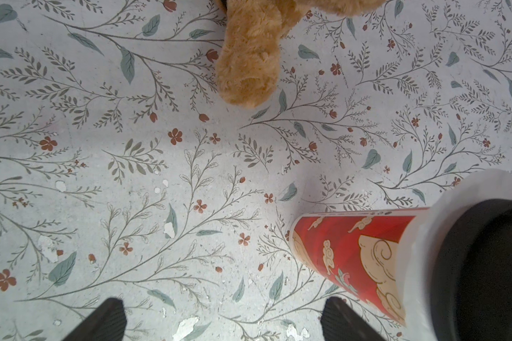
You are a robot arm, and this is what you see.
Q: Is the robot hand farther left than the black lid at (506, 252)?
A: Yes.
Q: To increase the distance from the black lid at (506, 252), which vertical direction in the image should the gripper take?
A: down
